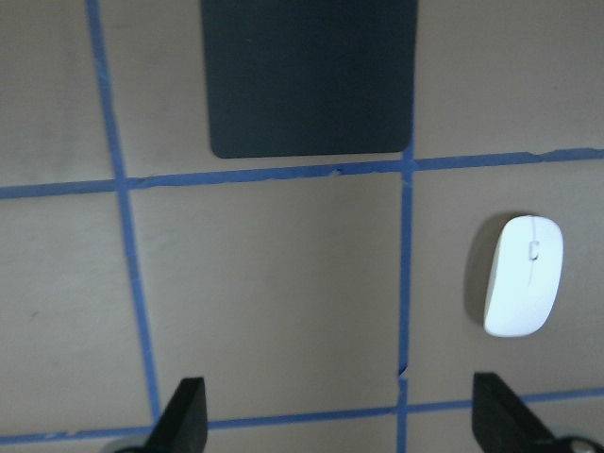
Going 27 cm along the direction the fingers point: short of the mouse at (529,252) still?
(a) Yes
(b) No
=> b
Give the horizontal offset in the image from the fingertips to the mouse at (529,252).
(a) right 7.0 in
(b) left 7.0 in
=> a
